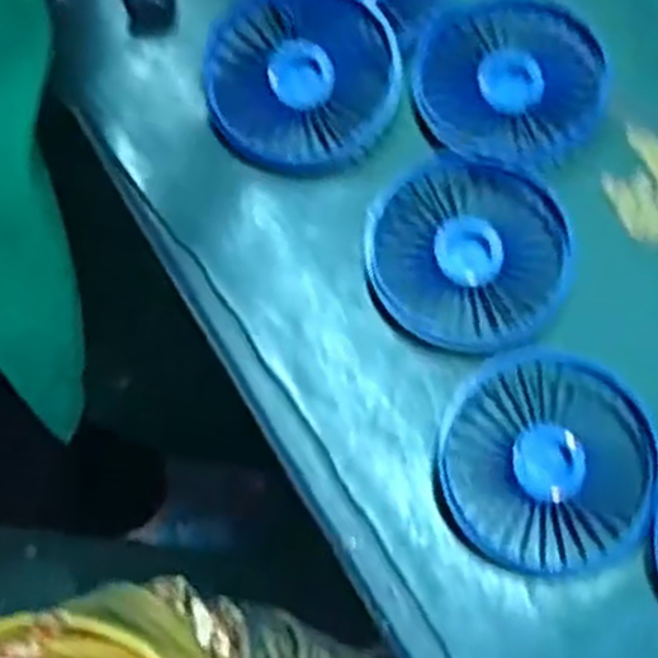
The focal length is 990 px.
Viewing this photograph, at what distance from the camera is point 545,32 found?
0.473m

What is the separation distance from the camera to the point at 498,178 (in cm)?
44.4

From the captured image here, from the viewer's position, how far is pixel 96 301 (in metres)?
1.055

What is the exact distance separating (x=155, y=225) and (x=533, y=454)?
19.5 centimetres

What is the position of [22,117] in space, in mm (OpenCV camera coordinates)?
(-144, -99, 474)

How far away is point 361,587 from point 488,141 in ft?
0.676

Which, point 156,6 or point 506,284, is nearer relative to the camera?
point 506,284

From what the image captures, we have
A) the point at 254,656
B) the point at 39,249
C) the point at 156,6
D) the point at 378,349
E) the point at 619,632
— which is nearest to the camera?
the point at 254,656

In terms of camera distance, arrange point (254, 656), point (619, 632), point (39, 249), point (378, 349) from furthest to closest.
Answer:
point (39, 249)
point (378, 349)
point (619, 632)
point (254, 656)

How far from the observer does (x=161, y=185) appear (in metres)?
0.462

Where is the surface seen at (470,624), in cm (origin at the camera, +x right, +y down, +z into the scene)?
(5.6, 11.7, 38.7)

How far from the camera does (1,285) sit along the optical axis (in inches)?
20.60

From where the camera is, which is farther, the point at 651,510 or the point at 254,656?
the point at 651,510

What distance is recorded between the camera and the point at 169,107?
0.479 m

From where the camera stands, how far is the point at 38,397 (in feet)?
2.116

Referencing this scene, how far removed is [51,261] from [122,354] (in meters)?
0.529

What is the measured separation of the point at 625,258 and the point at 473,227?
0.069 metres

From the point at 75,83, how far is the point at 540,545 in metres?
0.299

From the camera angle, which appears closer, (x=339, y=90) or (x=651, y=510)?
(x=651, y=510)

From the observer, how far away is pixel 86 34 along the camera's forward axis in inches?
19.05

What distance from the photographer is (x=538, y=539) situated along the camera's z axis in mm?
393

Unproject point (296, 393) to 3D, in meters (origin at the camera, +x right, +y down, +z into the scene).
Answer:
(-0.014, 0.027, 0.419)

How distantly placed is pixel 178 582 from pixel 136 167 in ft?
0.673
